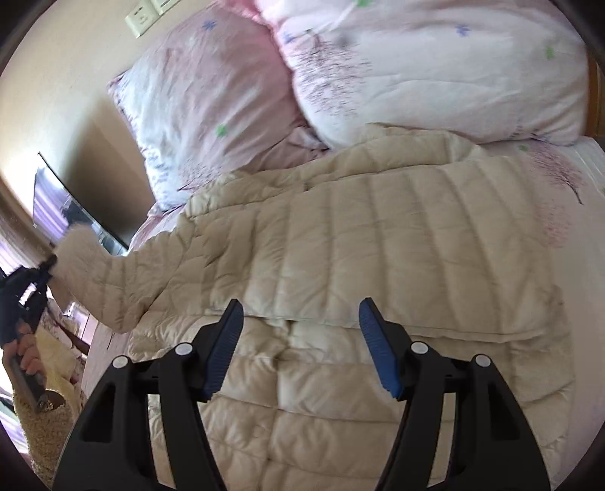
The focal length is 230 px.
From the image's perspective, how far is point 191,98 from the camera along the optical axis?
30.3 cm

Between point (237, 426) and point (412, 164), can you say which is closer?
point (237, 426)

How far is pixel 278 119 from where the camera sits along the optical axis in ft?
1.10

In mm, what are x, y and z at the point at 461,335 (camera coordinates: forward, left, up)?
(136, -122, -66)

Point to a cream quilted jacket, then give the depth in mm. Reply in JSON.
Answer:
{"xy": [371, 242], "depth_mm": 218}

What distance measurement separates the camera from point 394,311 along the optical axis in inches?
6.67

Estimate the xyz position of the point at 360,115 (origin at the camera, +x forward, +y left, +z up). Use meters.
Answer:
(0.274, -0.083, 0.182)

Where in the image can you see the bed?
(582, 178)

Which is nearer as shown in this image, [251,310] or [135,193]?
[251,310]

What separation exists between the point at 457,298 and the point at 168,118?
50.0cm

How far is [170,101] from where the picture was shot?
0.31m

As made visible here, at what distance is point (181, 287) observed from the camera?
0.30 m

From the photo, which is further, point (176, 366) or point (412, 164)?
point (412, 164)

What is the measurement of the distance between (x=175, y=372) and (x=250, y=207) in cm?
28.8

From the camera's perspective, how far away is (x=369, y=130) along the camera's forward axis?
273 millimetres

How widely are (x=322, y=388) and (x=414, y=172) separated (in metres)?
0.25

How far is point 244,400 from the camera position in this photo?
16.6 centimetres

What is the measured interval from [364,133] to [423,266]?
7.79 inches

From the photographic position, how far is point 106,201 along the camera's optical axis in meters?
0.69
